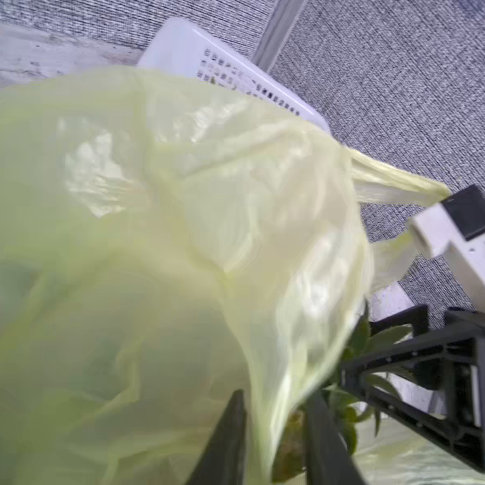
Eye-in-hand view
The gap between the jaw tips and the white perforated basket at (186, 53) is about 0.431 metres.
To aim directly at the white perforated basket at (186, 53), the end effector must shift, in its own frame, up.
